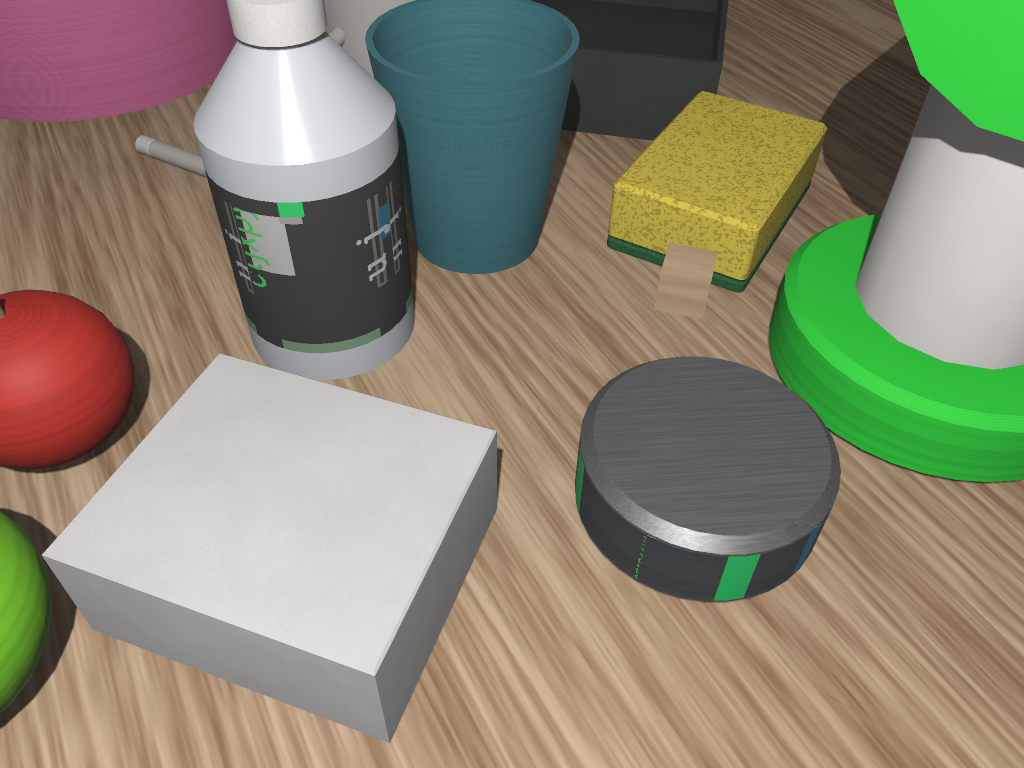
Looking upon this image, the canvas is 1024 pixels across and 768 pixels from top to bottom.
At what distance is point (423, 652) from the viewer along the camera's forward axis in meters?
0.252

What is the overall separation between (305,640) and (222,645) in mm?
33

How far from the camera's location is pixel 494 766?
23.9 centimetres

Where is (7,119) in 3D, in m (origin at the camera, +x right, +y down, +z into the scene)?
(-0.289, -0.152, 0.488)

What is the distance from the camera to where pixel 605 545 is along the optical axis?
27.9 cm

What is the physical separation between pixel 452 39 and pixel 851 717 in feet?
1.025

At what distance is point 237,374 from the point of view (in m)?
0.285

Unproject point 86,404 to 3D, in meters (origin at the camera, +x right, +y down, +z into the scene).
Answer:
(-0.143, 0.007, 0.285)

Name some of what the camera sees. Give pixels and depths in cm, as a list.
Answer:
- can (704,477): 26.7 cm
- cup (475,128): 33.0 cm

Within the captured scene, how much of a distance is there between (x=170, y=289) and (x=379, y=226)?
13.0 centimetres

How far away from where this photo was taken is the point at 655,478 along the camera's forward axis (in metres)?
0.267

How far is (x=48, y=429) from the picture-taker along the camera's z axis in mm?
279

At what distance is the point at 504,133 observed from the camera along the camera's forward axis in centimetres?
33.4

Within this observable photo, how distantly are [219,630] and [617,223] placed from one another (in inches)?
9.99

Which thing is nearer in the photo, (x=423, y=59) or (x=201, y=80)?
(x=423, y=59)

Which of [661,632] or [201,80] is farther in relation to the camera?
[201,80]

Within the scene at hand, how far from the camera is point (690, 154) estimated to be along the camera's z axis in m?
0.401
